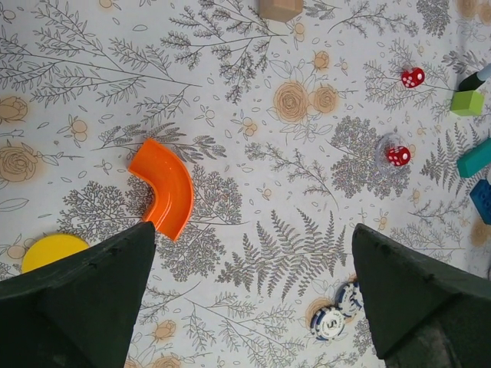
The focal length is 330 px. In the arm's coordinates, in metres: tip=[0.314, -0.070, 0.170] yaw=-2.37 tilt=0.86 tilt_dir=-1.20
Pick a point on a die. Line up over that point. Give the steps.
Die: pixel (413, 77)
Spot straight below the gripper: (181, 194)
Error right in the picture ≈ 0.262 m
Error up in the picture ≈ 0.123 m
Picture right, in the arm's axes = (cos(yaw), sin(yaw)) = (cos(-2.37), sin(-2.37)) = (-0.717, -0.697)
Picture up, in the arm's axes = (-sin(yaw), cos(yaw)) = (0.697, -0.717)
Move = error right · picture right + error up · picture up = 0.262 · (-0.717, -0.697) + 0.123 · (0.697, -0.717) = (-0.102, -0.271) m
Target = tip + move = (0.314, -0.070) + (-0.102, -0.271) = (0.212, -0.341) m
Length of the move = √((-0.102)² + (-0.271)²) = 0.290 m
Lined up before the move (within 0.02 m)? 0.290 ≥ 0.02, so no
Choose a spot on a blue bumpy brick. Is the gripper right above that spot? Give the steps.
Blue bumpy brick: pixel (482, 195)
Spot straight below the gripper: (181, 194)
Error right in the picture ≈ 0.422 m
Error up in the picture ≈ -0.021 m
Picture right, in the arm's axes = (cos(yaw), sin(yaw)) = (cos(-2.37), sin(-2.37)) = (-0.717, -0.697)
Picture up, in the arm's axes = (-sin(yaw), cos(yaw)) = (0.697, -0.717)
Move = error right · picture right + error up · picture up = 0.422 · (-0.717, -0.697) + (-0.021) · (0.697, -0.717) = (-0.317, -0.279) m
Target = tip + move = (0.314, -0.070) + (-0.317, -0.279) = (-0.003, -0.349) m
Length of the move = √((-0.317)² + (-0.279)²) = 0.422 m
Lined up (within 0.02 m)? 0.422 ≥ 0.02, so no
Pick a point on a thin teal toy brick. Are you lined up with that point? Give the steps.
Thin teal toy brick: pixel (478, 157)
Spot straight below the gripper: (181, 194)
Error right in the picture ≈ 0.398 m
Error up in the picture ≈ 0.032 m
Picture right, in the arm's axes = (cos(yaw), sin(yaw)) = (cos(-2.37), sin(-2.37)) = (-0.717, -0.697)
Picture up, in the arm's axes = (-sin(yaw), cos(yaw)) = (0.697, -0.717)
Move = error right · picture right + error up · picture up = 0.398 · (-0.717, -0.697) + 0.032 · (0.697, -0.717) = (-0.263, -0.300) m
Target = tip + move = (0.314, -0.070) + (-0.263, -0.300) = (0.051, -0.370) m
Length of the move = √((-0.263)² + (-0.300)²) = 0.399 m
Lined up (within 0.02 m)? 0.399 ≥ 0.02, so no
